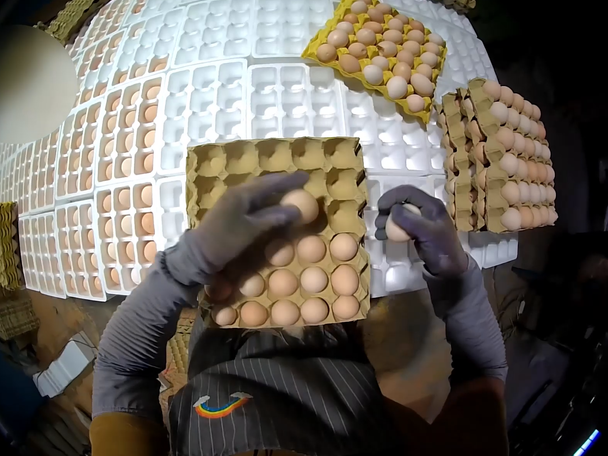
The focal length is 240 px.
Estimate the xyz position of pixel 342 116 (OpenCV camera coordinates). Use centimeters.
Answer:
(7.4, -21.2, 41.4)

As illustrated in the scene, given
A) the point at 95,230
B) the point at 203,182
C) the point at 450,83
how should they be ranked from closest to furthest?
the point at 203,182 → the point at 95,230 → the point at 450,83

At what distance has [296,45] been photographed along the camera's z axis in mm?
412

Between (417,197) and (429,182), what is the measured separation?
25.2cm

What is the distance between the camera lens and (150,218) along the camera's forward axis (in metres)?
0.40

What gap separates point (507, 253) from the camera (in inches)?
19.37

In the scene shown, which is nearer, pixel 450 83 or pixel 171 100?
pixel 171 100

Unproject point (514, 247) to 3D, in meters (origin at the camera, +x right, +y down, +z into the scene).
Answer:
(0.622, 0.060, 0.490)

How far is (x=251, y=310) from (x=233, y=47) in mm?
533

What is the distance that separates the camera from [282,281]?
346 mm

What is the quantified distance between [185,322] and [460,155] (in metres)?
0.88

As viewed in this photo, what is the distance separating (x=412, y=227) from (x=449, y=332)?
0.20 m

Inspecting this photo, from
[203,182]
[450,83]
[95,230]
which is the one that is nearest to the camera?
[203,182]

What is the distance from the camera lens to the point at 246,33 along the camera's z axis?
1.267 feet

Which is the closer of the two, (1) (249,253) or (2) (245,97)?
(1) (249,253)

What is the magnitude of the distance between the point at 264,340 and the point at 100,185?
1.563 feet

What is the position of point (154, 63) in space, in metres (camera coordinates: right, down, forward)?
(-0.352, -0.390, 0.376)

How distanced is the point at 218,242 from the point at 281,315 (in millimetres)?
168

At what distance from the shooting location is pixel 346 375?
0.821 feet

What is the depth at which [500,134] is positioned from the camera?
0.28m

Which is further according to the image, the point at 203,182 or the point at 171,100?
the point at 171,100

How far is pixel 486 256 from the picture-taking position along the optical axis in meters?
0.48

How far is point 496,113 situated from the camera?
276 millimetres
